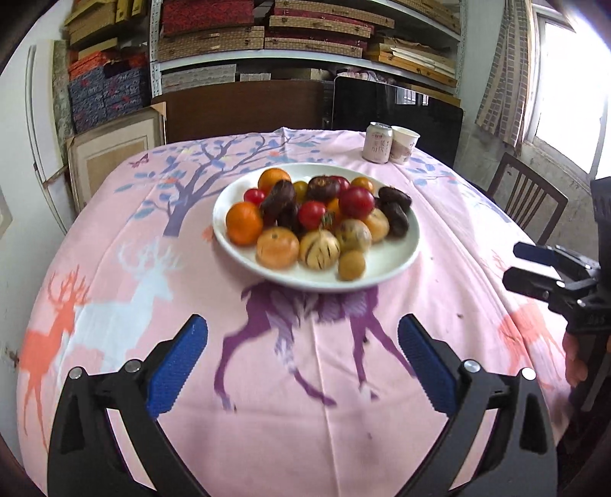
**Question:** How far into the scene is the drink can located at <377, 142>, counting from the camera?
Options: 46.9 centimeters | 21.7 centimeters
**Answer:** 46.9 centimeters

**Question:** How far is the paper cup located at <403, 144> from me, looking through this camera?
Options: 47.4 centimeters | 23.8 centimeters | 11.9 centimeters | 6.0 centimeters
**Answer:** 47.4 centimeters

**Question:** Check whether the distance from the camera to the pink deer-print tablecloth located at <267, 412> is below 8 centimeters.
Options: Yes | No
**Answer:** No

**Question:** Tell me the depth offset from the spot at <451, 276> to the spot at <180, 84>.
Options: 59.5 centimeters | 30.5 centimeters
**Answer:** 59.5 centimeters

**Question:** Depth comparison between the spot at <152, 123> and the spot at <414, 91>: which is farther?
Options: the spot at <152, 123> | the spot at <414, 91>
**Answer:** the spot at <414, 91>

**Question:** Where along the depth axis is the spot at <111, 349>, counting from the camera?
Options: 14.9 centimeters | 9.5 centimeters
**Answer:** 14.9 centimeters

**Question:** More than 80 centimeters between the camera and the spot at <232, 150>?
Options: Yes | No
**Answer:** No

